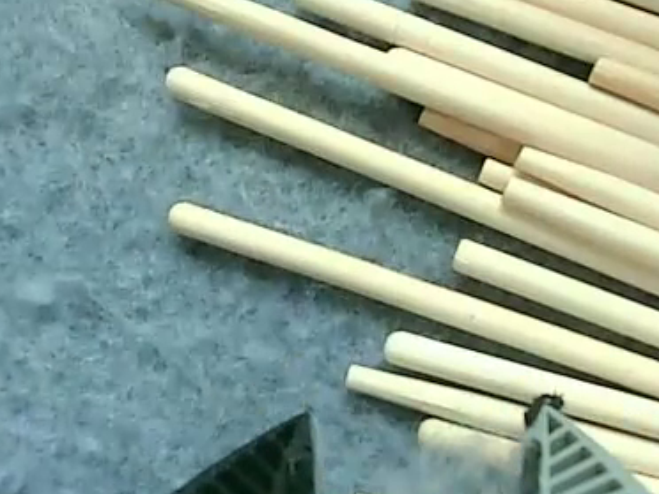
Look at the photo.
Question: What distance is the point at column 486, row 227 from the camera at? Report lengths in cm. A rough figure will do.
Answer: It's about 14 cm away.

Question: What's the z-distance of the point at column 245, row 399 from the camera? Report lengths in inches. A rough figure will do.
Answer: 5 in.

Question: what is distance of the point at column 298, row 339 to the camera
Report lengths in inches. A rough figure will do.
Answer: Close to 5 in.

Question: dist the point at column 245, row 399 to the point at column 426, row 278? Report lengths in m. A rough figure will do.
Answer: 0.04 m

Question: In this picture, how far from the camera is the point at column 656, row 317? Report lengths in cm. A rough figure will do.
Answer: I'd estimate 13 cm.

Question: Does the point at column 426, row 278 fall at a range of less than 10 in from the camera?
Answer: yes

